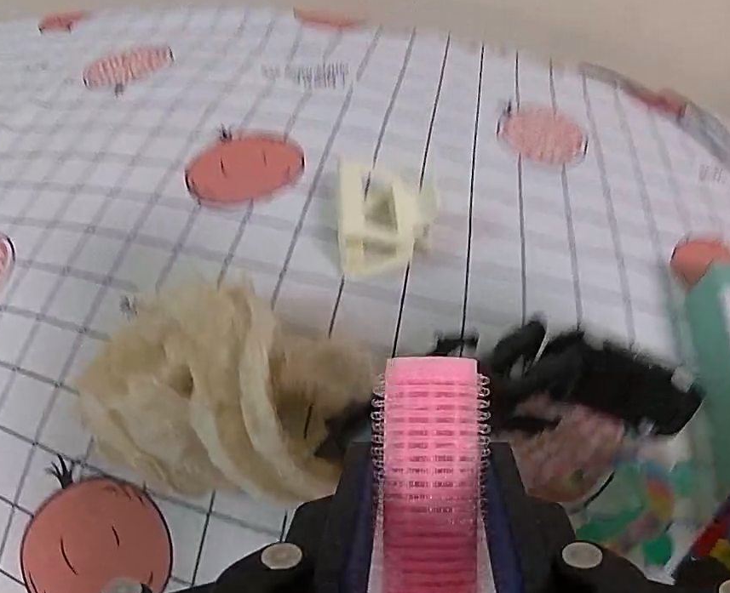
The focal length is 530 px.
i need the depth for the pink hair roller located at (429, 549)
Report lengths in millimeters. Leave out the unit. 99
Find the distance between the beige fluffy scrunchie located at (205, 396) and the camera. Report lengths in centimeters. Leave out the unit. 15.6
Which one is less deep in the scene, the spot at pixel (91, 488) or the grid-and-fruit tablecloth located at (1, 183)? spot at pixel (91, 488)
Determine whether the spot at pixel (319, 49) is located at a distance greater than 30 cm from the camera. yes
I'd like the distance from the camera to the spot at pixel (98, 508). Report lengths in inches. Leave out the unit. 6.8
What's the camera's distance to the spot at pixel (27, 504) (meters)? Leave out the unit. 0.168
